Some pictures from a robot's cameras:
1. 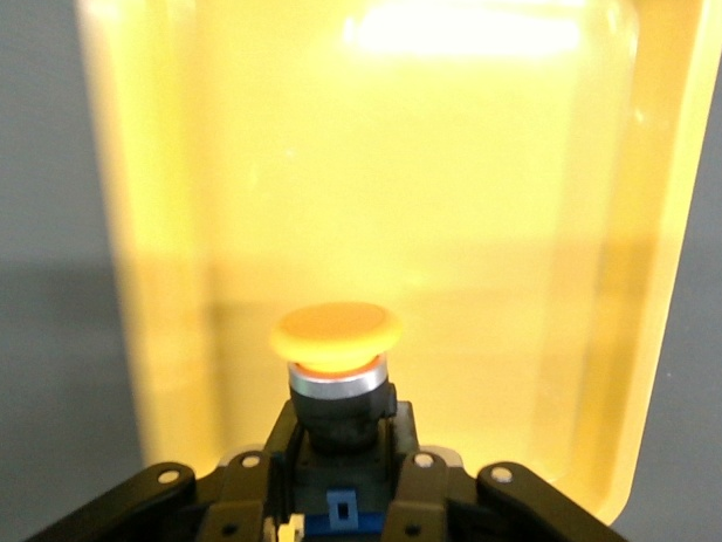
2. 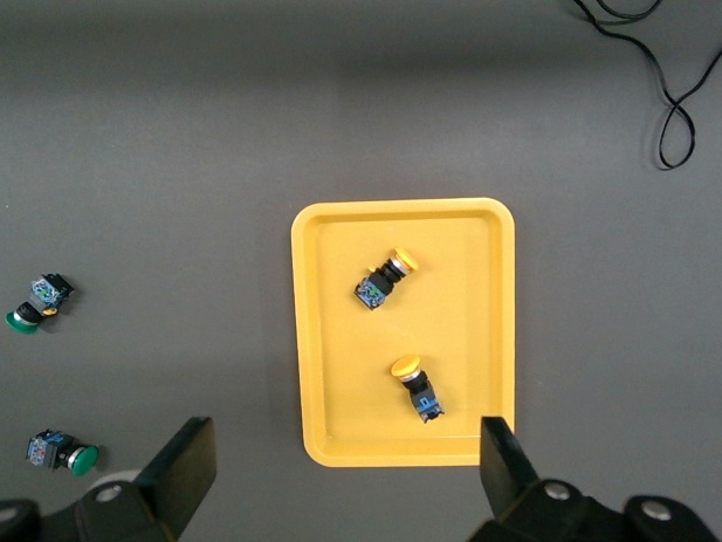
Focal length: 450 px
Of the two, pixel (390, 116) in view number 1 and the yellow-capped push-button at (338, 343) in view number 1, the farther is pixel (390, 116) in view number 1.
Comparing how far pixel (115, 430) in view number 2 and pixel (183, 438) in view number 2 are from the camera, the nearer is pixel (183, 438) in view number 2.
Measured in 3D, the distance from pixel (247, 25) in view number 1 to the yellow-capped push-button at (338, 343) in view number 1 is 0.158 meters.
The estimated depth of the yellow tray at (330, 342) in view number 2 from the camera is 0.590 meters.
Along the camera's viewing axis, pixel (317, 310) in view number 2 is 0.583 meters out.
